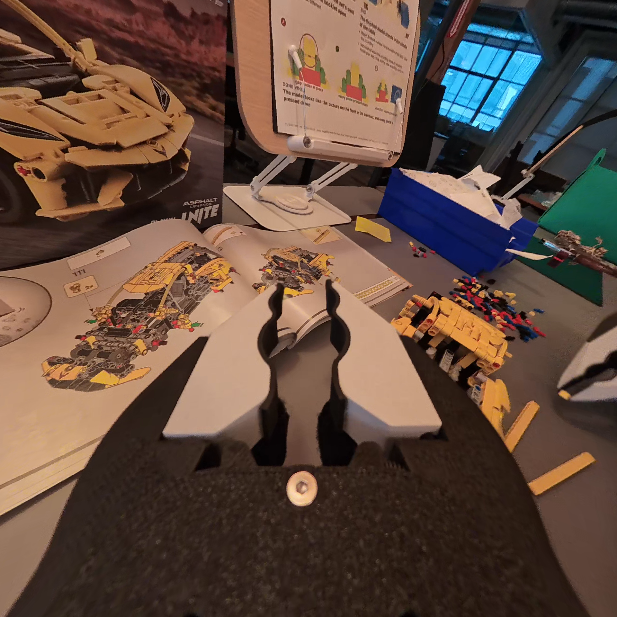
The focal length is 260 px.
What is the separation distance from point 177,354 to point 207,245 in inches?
5.06

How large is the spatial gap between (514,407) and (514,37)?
7.225 m

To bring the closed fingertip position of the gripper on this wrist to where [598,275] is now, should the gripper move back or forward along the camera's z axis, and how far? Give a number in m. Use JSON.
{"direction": "forward", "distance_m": 0.654}

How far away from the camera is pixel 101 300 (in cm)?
22.1

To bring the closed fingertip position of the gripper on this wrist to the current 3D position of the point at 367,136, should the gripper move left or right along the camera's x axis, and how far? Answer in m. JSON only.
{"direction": "right", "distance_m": 0.094}

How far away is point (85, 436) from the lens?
15.7 centimetres

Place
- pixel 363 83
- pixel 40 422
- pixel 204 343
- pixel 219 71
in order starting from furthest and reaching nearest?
pixel 363 83 > pixel 219 71 > pixel 40 422 > pixel 204 343

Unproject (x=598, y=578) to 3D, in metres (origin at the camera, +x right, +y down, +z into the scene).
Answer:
(0.204, 0.190, 0.182)

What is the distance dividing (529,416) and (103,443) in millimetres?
357

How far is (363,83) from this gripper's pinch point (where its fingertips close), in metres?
0.393

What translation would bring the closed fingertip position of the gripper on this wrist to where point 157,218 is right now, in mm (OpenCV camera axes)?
(-175, -90, 146)

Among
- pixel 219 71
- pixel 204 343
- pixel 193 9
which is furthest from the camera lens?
pixel 219 71

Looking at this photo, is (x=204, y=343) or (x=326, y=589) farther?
(x=204, y=343)

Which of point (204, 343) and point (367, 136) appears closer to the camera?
point (204, 343)

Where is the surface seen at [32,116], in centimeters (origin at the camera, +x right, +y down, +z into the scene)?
(-20.1, -14.0, 18.9)

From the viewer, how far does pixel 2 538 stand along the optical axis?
0.122 m

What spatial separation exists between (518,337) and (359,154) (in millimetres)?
368

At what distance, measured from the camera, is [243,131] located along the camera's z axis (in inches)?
85.15

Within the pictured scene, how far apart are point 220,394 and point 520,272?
771 mm

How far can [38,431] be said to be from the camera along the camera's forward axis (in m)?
0.152

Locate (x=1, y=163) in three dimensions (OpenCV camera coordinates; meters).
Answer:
(-0.224, -0.106, 0.189)

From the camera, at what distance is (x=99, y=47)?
19.6 centimetres

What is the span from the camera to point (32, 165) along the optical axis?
7.93 inches

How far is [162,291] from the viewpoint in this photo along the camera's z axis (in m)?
0.230

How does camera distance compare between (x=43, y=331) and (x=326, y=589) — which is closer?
(x=326, y=589)

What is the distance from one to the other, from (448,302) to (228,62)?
1.673 metres

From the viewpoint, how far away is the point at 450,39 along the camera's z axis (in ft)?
10.323
